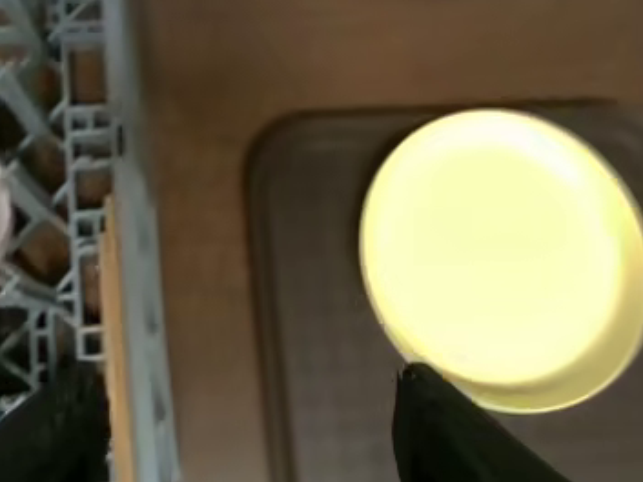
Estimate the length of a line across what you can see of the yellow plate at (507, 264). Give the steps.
True span: about 18.4 cm
Opposite edges: (378, 175), (640, 342)
Span in the image = sqrt((640 - 378)^2 + (342 - 175)^2) = 311 px
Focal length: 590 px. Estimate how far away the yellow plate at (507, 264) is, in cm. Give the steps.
Distance = focal length * true span / span in the image = 590 * 18.4 / 311 = 34.9 cm
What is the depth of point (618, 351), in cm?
34.9
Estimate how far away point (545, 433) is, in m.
0.352
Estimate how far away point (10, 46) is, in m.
0.379
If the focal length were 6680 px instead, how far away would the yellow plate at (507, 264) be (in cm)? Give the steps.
Distance = focal length * true span / span in the image = 6680 * 18.4 / 311 = 395.2 cm
